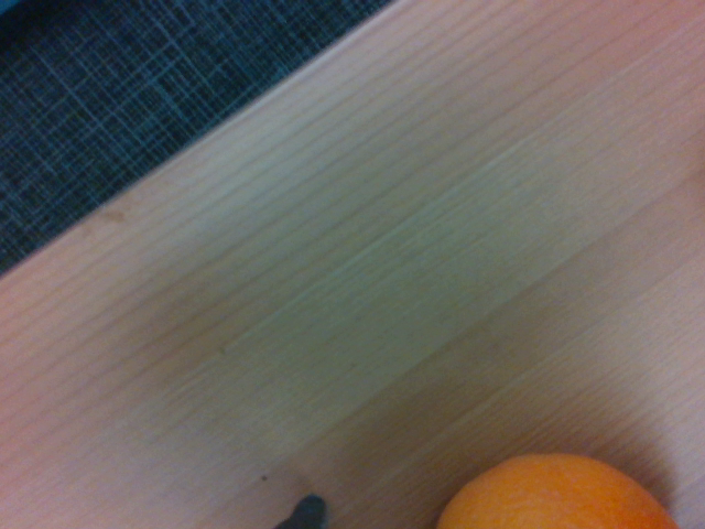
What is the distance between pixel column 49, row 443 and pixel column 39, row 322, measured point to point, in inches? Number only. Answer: 1
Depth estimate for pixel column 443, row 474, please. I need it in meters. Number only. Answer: 0.13
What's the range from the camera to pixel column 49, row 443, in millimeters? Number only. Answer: 124
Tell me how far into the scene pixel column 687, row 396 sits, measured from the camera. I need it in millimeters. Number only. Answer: 134
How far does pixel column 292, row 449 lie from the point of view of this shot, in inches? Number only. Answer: 5
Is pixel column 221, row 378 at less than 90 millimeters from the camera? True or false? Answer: False
